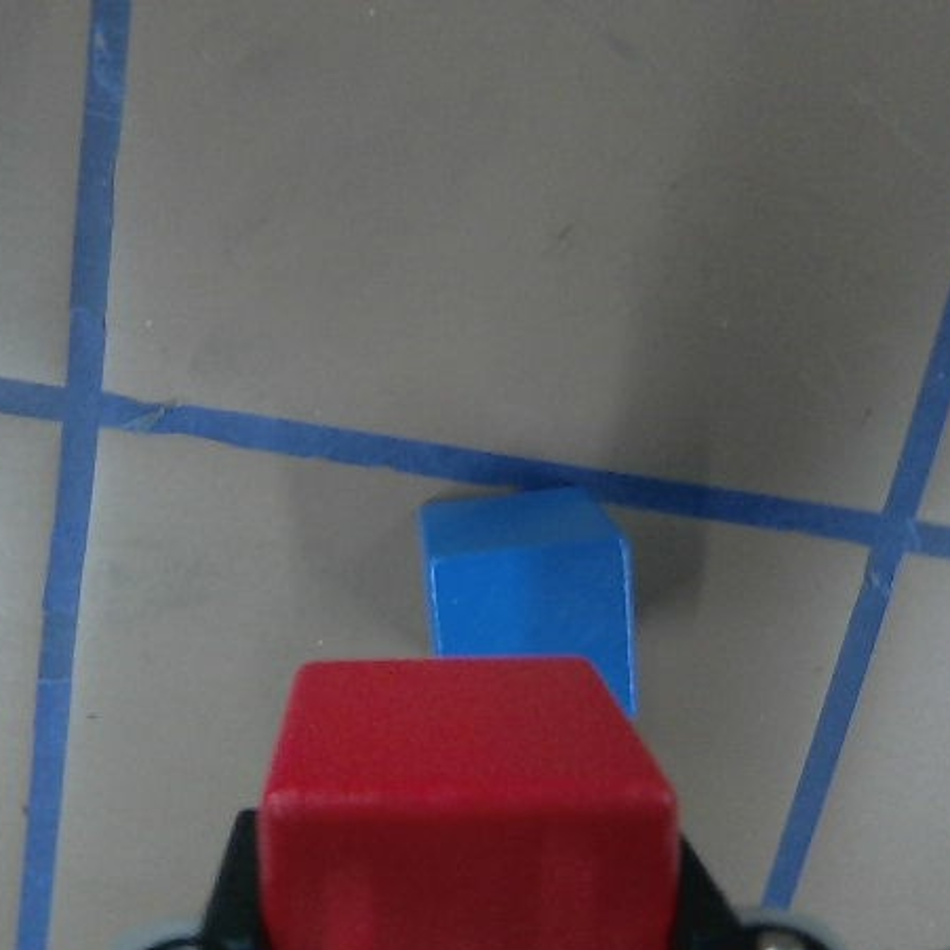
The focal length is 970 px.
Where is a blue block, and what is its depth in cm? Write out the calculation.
Location: (529, 567)
Edges: (431, 611), (630, 598)
Apparent size = √((630 - 431)² + (611 - 598)²) = 199 px
True size ≈ 4.8 cm
Depth = focal length · true size / apparent size = 970 · 4.8 / 199 = 23.4 cm
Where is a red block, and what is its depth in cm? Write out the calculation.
Location: (468, 816)
Edges: (260, 835), (677, 835)
Apparent size = 677 - 260 = 417 px
True size ≈ 5.1 cm
Depth = focal length · true size / apparent size = 970 · 5.1 / 417 = 11.9 cm
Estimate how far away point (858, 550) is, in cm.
28.7
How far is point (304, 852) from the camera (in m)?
0.117
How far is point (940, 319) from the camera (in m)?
0.270
